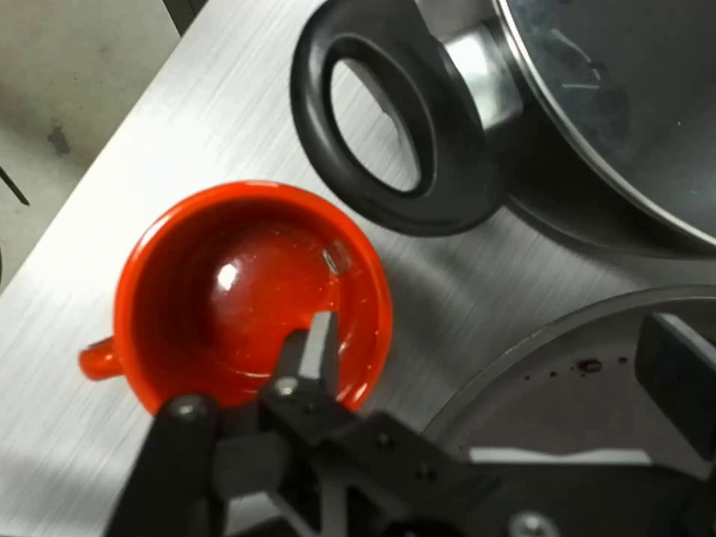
Distance of the counter at (31, 388) from the lens? Answer in a sentence.
Answer: The distance from the camera to the counter at (31, 388) is 24.9 centimeters.
is the red mug at (252, 280) further away than 19 centimeters from cam
(Y/N)
Answer: Y
What is the true 3D distance from the lidded pot at (682, 127) to the counter at (31, 388)? Answer in a sentence.
Answer: The 3D distance between the lidded pot at (682, 127) and the counter at (31, 388) comes to 34.6 centimeters.
Please tell me whether the surface at (537, 492) or the surface at (32, 504) is farther from the camera. Answer in a sentence.
Answer: Of the surface at (537, 492) and the surface at (32, 504), the more distant from the viewpoint is the surface at (32, 504).
Say the depth of the frying pan at (561, 418). Answer in a sentence.
Answer: Seen from the camera, the frying pan at (561, 418) lies at a depth of 27.7 centimeters.
What depth does the camera see the surface at (601, 97) at? Answer in a sentence.
Answer: The estimated depth of the surface at (601, 97) from the camera is 28.2 centimeters.
What is the distance between the camera and the surface at (71, 97)? Answer in a sentence.
Answer: From the viewpoint of this photo, the surface at (71, 97) is 114.7 centimeters away.
distance from camera to the surface at (44, 142)? Answer in a sentence.
Answer: The surface at (44, 142) appears at a camera distance of 114.7 centimeters.
